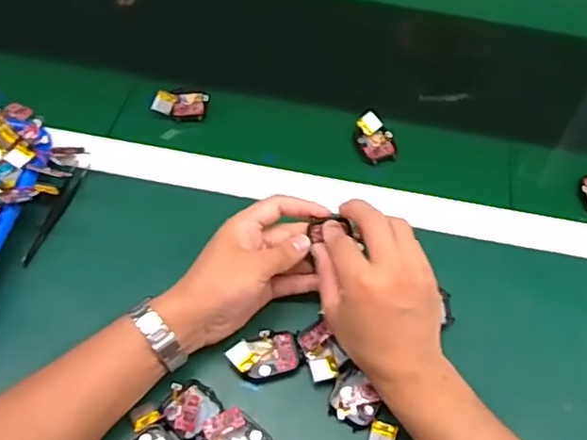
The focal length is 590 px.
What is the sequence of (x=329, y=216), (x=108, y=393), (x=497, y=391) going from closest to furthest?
(x=108, y=393)
(x=329, y=216)
(x=497, y=391)

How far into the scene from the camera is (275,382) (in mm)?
457

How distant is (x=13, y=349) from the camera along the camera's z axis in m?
0.496

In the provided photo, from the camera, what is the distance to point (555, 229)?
1.775ft

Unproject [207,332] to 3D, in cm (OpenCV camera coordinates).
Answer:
(-6.4, 8.5, 44.5)

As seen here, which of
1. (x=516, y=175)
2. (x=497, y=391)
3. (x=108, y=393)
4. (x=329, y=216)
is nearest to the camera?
(x=108, y=393)

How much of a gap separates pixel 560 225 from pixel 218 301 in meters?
0.334

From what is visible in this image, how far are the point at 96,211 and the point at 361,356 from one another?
29.2 cm

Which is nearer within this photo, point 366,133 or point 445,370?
point 445,370

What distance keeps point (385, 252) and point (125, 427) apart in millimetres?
226

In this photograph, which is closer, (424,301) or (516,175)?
(424,301)

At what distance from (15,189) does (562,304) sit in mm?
500

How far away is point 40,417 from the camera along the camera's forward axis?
1.238ft

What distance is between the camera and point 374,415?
43.2cm

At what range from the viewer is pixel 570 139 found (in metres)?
0.954

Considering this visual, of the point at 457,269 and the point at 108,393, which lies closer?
the point at 108,393

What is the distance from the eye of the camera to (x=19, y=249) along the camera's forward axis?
0.510m

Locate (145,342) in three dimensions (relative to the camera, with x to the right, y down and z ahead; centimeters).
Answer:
(-10.3, 8.7, 41.5)

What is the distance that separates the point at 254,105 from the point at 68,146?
0.185 meters

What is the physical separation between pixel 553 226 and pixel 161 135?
0.402 m

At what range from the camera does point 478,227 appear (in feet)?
1.790

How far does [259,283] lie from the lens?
0.439m

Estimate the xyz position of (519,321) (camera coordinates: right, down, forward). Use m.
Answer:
(0.212, 0.095, 0.534)
